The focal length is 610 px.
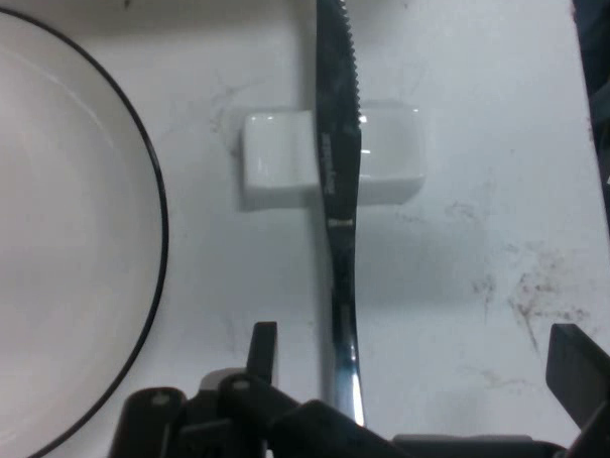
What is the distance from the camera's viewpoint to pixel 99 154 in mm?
237

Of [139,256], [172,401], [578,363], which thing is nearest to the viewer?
[172,401]

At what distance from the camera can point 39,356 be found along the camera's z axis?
0.232 metres

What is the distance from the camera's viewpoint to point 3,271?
0.777 feet

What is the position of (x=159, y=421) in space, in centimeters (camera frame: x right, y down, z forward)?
(-2.7, 3.5, 11.3)

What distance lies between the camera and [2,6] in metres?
0.255

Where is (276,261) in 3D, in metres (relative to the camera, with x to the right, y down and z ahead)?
(-0.011, 0.013, 0.242)

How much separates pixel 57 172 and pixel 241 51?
88mm

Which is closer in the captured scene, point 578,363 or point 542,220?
point 578,363

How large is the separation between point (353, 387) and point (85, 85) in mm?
153

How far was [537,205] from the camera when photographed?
0.246 metres

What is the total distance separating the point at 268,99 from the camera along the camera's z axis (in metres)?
0.250

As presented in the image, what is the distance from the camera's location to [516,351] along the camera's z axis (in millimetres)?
239

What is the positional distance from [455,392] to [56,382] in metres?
0.150

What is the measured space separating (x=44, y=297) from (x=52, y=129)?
65 millimetres

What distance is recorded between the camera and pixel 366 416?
0.774 ft

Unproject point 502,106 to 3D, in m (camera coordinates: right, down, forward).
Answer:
(0.081, -0.050, 0.251)

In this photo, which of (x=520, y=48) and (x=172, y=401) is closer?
(x=172, y=401)

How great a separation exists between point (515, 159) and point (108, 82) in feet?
0.527

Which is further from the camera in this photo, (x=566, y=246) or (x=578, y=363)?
(x=566, y=246)

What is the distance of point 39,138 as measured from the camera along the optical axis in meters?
0.240

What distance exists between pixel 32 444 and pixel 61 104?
0.411ft

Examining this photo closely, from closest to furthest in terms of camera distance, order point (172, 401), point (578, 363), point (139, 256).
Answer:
point (172, 401), point (578, 363), point (139, 256)
